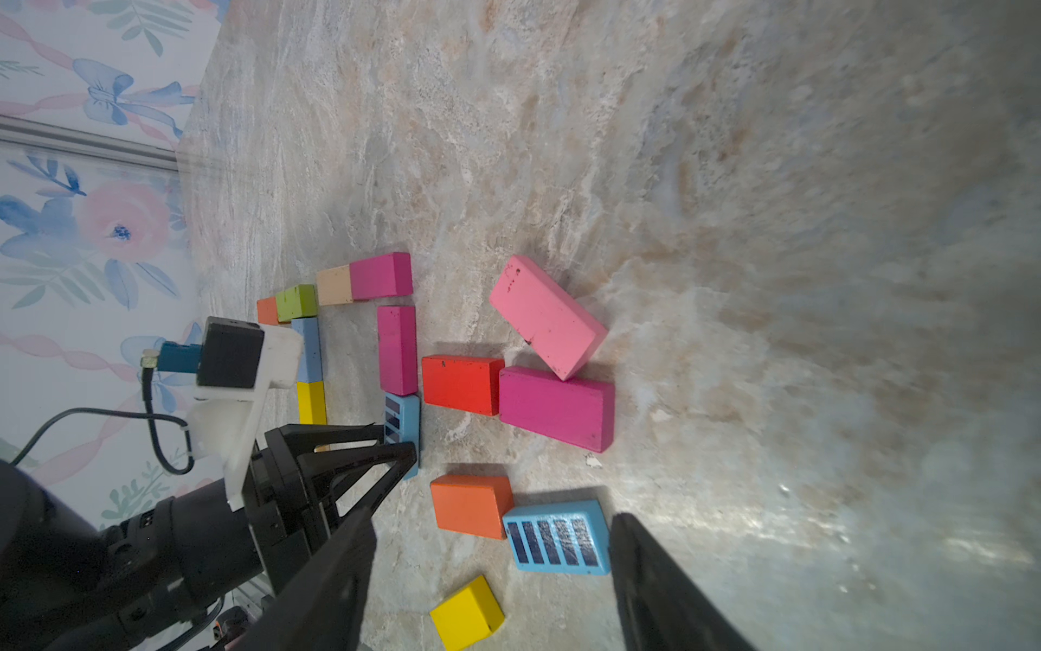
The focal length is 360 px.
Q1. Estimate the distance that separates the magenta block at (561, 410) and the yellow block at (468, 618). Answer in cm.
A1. 16.1

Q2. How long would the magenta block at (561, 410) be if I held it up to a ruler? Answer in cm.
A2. 6.3

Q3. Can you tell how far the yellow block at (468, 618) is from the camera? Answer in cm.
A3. 24.1

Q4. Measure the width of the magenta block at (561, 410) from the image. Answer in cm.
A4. 2.9

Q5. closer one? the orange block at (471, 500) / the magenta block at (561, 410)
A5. magenta block

